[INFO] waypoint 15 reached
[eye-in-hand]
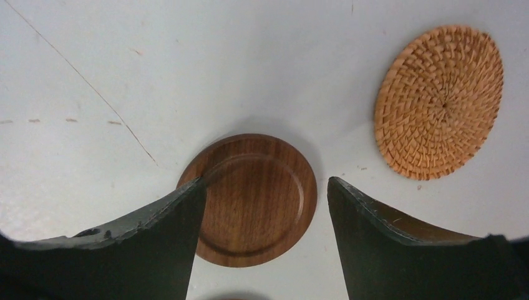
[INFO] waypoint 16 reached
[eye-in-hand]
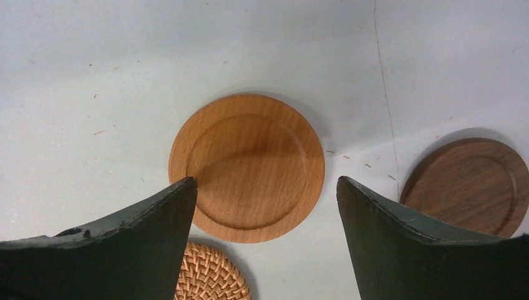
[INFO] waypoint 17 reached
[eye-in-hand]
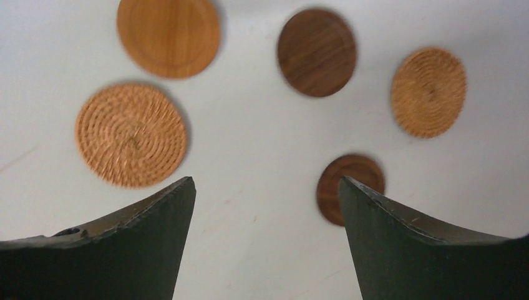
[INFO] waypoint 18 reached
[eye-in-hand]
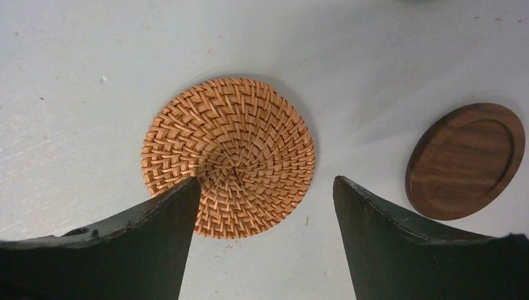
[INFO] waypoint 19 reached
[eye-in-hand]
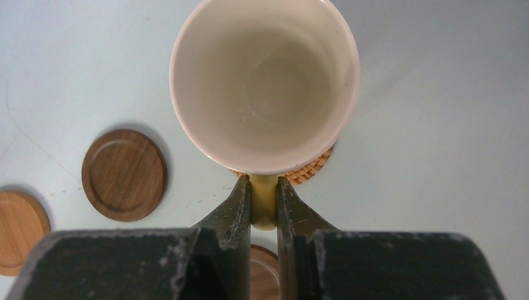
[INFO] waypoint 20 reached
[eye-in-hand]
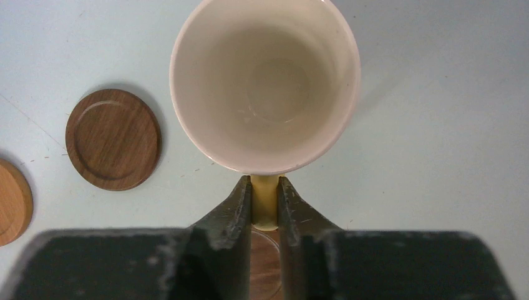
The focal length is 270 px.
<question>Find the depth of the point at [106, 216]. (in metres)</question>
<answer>0.249</answer>
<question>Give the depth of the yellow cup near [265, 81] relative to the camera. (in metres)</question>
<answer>0.159</answer>
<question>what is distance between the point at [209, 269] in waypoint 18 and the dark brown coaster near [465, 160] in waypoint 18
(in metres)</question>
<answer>0.191</answer>
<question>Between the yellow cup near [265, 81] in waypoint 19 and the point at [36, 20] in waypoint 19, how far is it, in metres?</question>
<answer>0.280</answer>
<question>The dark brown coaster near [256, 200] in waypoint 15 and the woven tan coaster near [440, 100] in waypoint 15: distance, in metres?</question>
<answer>0.145</answer>
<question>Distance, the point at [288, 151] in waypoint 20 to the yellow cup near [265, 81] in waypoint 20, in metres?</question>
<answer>0.055</answer>
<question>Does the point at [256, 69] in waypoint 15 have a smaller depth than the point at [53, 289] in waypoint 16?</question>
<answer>no</answer>
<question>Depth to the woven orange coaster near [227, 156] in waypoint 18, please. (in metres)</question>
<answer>0.150</answer>
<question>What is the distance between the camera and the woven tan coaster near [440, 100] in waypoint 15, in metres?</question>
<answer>0.185</answer>
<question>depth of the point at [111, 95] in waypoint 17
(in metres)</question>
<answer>0.244</answer>
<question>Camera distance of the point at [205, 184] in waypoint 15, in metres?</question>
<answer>0.151</answer>
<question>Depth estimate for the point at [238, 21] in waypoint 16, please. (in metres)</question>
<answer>0.139</answer>
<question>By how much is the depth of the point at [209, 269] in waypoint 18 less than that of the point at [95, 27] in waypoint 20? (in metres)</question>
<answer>0.049</answer>
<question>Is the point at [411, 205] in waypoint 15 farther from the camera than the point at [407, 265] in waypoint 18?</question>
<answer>yes</answer>
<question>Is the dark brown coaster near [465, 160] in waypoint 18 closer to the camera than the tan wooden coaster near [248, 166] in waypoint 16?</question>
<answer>no</answer>
